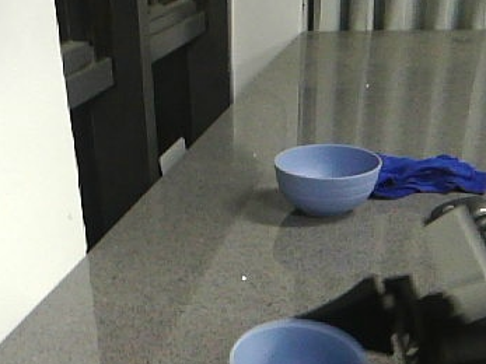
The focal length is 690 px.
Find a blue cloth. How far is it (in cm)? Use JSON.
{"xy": [443, 174], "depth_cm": 100.7}
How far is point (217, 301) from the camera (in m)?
0.761
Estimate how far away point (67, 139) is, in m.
0.804
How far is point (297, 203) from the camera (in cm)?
93.9
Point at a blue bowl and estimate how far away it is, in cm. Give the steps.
Pixel: (346, 167)
Edge pixels: (278, 179), (376, 179)
Span in the image = 376 - 278 = 98 px
True span ≈ 12.7 cm
Depth = focal length × true span / span in the image = 690 × 12.7 / 98 = 89.4 cm
